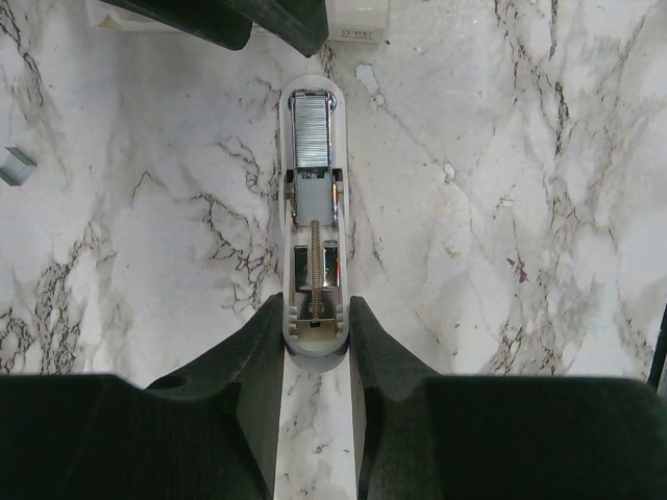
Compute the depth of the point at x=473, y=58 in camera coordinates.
Approximately 172 mm
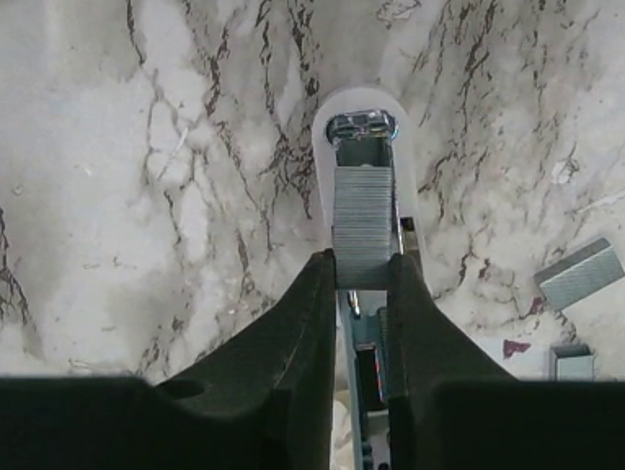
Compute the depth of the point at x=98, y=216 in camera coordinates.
Approximately 195 mm
